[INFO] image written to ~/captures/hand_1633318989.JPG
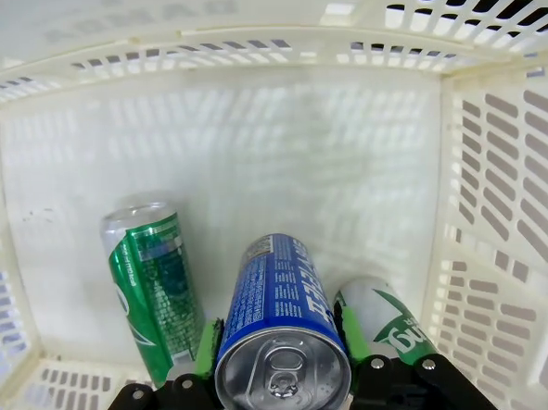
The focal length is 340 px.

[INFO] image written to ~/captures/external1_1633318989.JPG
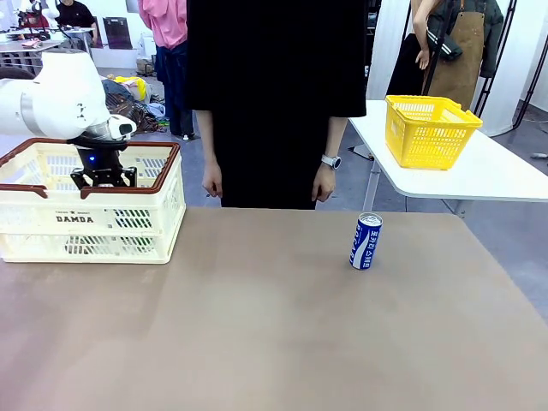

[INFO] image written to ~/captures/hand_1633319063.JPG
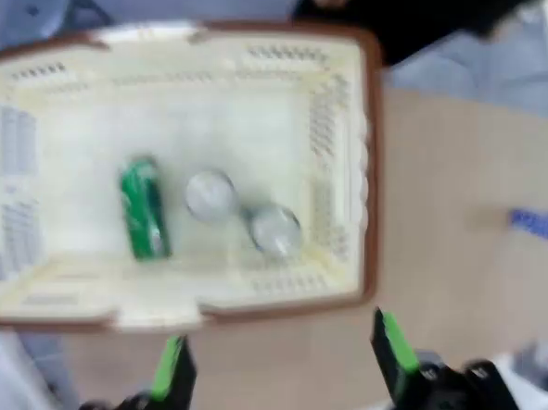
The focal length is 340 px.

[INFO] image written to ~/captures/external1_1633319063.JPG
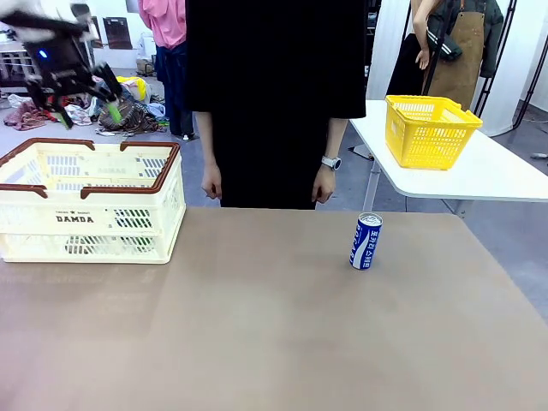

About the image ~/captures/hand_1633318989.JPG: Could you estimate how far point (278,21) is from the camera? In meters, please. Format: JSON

{"estimate_m": 0.117}

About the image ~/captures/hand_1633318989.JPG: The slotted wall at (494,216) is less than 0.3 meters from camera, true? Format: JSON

{"estimate": true}

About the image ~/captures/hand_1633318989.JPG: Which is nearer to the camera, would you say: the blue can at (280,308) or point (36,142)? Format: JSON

{"estimate": "blue can at (280,308)"}

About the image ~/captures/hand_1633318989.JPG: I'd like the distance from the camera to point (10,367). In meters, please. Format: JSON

{"estimate_m": 0.200}

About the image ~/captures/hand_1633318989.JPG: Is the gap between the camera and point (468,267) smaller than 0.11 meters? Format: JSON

{"estimate": false}

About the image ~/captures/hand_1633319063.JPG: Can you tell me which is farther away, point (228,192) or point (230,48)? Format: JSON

{"estimate": "point (228,192)"}

